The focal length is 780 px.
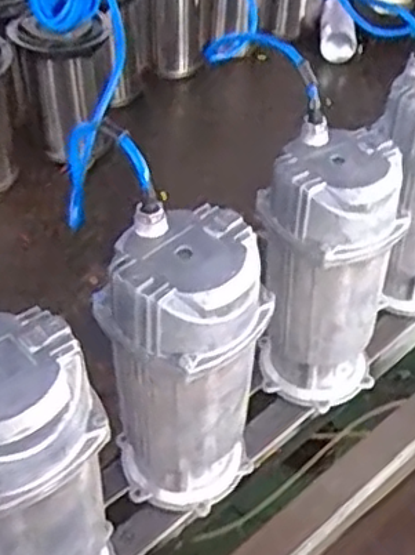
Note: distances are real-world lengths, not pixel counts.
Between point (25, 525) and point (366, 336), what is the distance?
428 millimetres

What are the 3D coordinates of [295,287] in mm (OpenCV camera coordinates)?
(90, 10, 784)

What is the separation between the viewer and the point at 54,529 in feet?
1.936

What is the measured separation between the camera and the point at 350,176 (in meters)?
0.718

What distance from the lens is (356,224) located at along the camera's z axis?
719 millimetres

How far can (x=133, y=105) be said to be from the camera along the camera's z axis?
141.5 centimetres

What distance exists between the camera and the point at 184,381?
629 mm

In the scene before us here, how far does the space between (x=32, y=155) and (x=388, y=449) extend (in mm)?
705

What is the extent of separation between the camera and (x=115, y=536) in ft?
2.594

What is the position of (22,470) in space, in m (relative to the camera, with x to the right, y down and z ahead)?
(-0.122, 0.128, 0.535)

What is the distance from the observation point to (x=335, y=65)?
1.513m

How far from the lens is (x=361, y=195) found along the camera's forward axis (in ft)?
2.325

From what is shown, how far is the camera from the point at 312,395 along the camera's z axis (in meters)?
0.891

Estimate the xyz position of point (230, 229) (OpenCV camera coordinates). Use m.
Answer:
(0.021, -0.040, 0.651)
